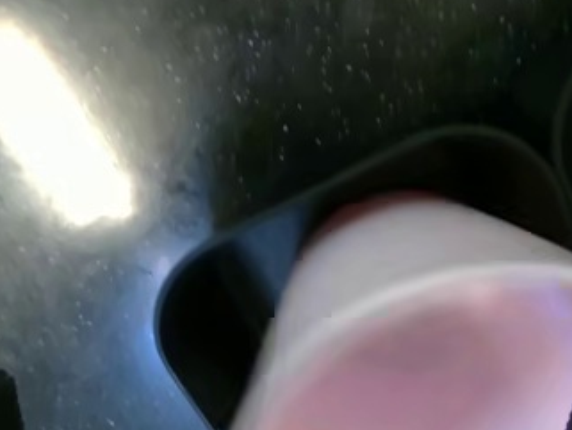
Along the viewing direction, how far away is the surface at (314, 209) (centimetres)? 15.9
I'd like the distance from the camera to the surface at (179, 420). Give it in centimetres. 17.4
What's the distance to the surface at (305, 84) from the camera position (centimetres)? 15.1
So is the surface at (268, 4) further from the camera than 6cm, would you say? Yes or no? yes
In three-dimensional space, how far apart are the surface at (305, 84) and the surface at (314, 209) (centimetres)? 3.3
